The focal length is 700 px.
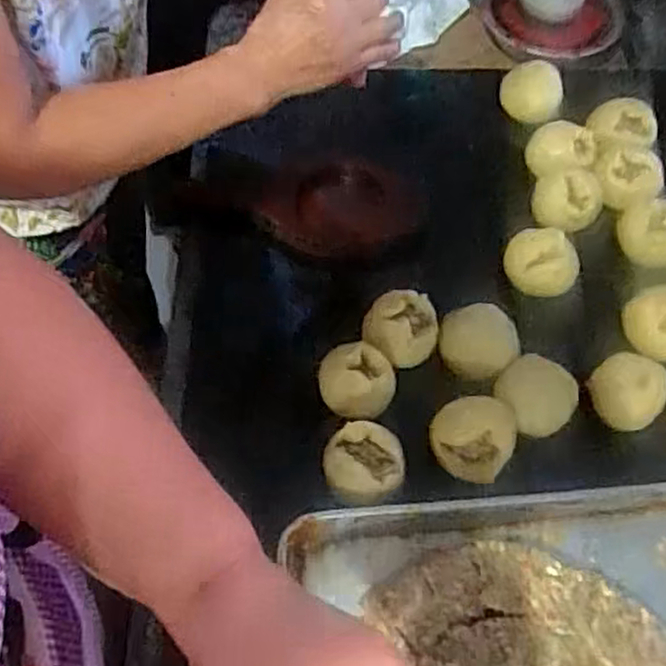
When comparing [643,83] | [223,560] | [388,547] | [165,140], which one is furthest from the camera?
[643,83]

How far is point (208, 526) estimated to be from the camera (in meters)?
0.305

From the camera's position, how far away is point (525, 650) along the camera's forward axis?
1.803 ft

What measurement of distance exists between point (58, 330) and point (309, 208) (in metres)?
0.504

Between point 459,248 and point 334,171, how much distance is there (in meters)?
0.177

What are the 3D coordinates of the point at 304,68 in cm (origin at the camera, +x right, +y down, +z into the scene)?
(-2.4, -21.7, 57.5)

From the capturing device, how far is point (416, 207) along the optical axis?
2.616ft

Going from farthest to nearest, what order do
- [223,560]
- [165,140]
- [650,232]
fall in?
[650,232] → [165,140] → [223,560]

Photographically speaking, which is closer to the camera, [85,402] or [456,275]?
[85,402]

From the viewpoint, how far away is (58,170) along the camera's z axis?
1.675 feet

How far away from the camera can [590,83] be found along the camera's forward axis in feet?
3.140

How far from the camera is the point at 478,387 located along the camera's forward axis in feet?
2.291

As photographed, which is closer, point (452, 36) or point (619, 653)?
point (619, 653)

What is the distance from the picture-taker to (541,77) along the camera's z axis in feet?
2.758

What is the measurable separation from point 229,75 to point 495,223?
1.167ft

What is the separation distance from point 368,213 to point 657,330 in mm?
331

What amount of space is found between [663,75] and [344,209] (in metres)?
0.510

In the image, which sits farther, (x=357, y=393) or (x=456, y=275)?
(x=456, y=275)

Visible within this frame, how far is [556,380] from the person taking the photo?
66.7cm

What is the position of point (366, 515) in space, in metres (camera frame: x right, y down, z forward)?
(0.029, 0.160, 0.611)

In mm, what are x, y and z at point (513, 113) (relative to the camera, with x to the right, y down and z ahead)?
(226, -275, 879)

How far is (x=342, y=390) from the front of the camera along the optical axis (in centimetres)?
66.2
